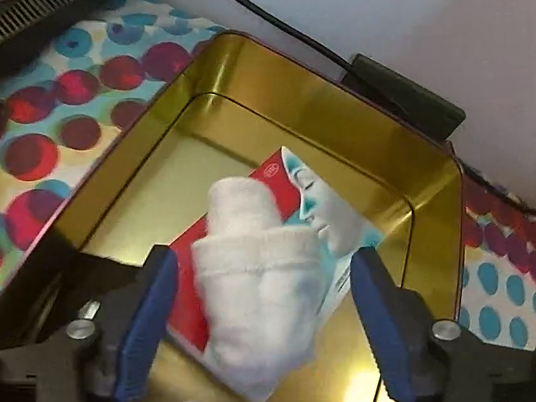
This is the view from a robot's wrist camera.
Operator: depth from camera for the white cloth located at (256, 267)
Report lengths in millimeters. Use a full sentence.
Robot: The distance between the lens and the white cloth located at (256, 267) is 117 millimeters.
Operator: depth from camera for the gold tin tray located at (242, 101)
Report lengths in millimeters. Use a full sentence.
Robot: The distance between the lens and the gold tin tray located at (242, 101) is 225 millimeters.
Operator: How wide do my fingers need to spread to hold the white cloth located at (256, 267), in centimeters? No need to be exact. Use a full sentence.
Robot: The white cloth located at (256, 267) has a width of 4 centimeters.
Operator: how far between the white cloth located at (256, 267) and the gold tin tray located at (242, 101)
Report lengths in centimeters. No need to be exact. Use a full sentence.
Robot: The real-world distance between the white cloth located at (256, 267) and the gold tin tray located at (242, 101) is approximately 13 centimeters.
